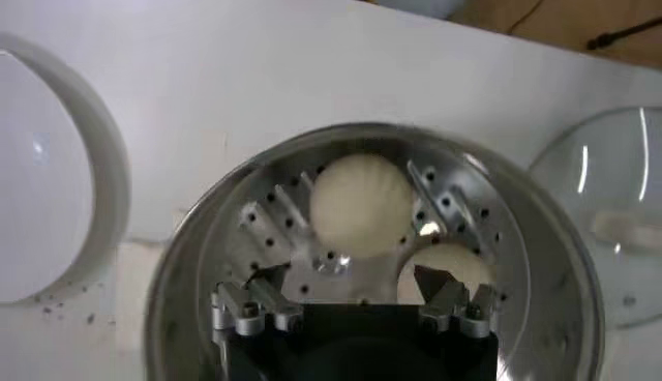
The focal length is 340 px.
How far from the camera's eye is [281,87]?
398 mm

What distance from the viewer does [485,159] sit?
0.655 feet

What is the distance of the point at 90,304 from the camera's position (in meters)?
0.448

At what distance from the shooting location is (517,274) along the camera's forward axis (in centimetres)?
28.4

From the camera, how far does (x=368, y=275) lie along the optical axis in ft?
0.939

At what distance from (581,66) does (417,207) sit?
0.993ft

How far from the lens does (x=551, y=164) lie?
0.413m

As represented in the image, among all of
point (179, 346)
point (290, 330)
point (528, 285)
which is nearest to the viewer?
point (290, 330)

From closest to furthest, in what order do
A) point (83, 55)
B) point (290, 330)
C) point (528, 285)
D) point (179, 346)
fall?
point (290, 330)
point (179, 346)
point (528, 285)
point (83, 55)

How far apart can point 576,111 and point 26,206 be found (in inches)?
26.96

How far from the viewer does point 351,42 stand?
0.391 metres

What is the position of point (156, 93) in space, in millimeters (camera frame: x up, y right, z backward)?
(116, -210, -396)

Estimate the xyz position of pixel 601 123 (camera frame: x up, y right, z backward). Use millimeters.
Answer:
(82, 322, -405)

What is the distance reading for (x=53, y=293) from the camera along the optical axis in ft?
1.463

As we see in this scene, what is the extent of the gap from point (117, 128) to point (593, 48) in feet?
4.237

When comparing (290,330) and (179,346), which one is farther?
(179,346)

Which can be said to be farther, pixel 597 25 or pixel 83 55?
pixel 597 25

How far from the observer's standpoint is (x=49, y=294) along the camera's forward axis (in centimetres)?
44.6

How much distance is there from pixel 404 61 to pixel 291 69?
13.3 cm

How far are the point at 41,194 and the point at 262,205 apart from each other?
0.330m

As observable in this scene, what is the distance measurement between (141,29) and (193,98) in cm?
9.4

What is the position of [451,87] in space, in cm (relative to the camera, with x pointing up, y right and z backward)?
(12.4, 13.9, -40.1)
